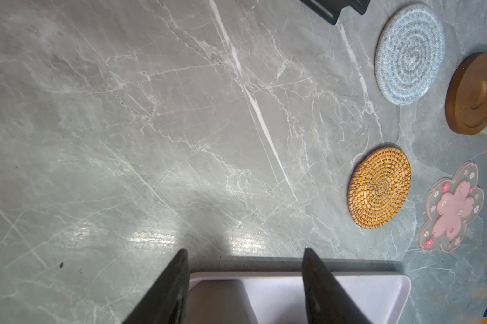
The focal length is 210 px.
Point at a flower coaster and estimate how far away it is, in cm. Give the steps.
Pixel: (454, 206)
Edges: (444, 251), (461, 166)
Size in the image = √((461 - 444)² + (251 - 166)²) = 87 px
True size ≈ 14.7 cm
Depth = focal length · true size / size in the image = 210 · 14.7 / 87 = 35.5 cm
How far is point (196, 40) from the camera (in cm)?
17.9
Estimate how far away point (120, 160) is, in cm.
17.9
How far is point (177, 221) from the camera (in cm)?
20.6
